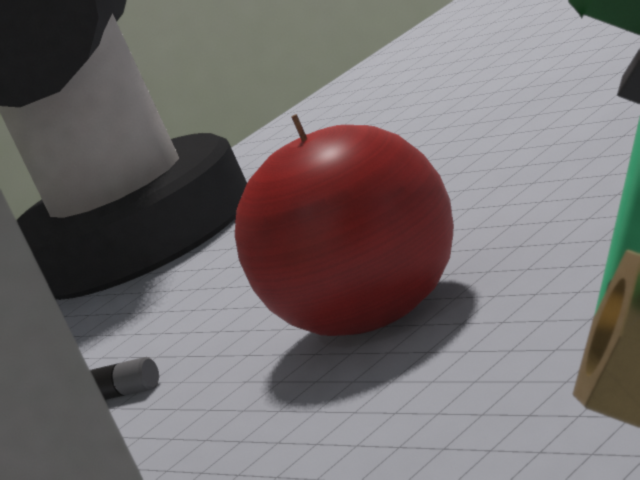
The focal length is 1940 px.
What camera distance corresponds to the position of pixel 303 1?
11.737 ft

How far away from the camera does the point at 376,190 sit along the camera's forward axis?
70.1 cm

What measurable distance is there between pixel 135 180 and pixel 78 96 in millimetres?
51

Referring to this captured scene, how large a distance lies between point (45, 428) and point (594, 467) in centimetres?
28.2

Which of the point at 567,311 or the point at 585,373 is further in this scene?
the point at 567,311

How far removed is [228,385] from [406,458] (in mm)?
147

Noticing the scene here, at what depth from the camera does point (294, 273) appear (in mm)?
705

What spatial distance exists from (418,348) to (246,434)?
0.07 m

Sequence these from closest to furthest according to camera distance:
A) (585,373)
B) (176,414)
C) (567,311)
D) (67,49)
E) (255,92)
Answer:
(585,373) → (567,311) → (176,414) → (67,49) → (255,92)

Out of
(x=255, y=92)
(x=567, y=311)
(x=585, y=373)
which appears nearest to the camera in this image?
(x=585, y=373)

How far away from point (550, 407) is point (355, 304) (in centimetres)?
11.9

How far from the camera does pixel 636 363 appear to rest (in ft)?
0.98

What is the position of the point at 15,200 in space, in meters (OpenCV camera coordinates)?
(-0.604, -0.078, 3.836)

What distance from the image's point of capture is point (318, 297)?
2.320 feet

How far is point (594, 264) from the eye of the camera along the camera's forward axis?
0.71 metres

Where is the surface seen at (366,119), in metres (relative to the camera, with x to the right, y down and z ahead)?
(0.025, -0.066, 1.053)

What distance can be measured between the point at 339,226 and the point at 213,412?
90 millimetres

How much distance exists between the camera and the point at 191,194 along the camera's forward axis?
37.32 inches

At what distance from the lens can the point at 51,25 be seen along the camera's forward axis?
0.92 meters

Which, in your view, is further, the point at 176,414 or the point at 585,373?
the point at 176,414

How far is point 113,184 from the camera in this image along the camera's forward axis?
3.139 ft

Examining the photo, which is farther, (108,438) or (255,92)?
(255,92)

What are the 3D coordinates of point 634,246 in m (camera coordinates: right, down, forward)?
(0.054, 0.001, 0.334)
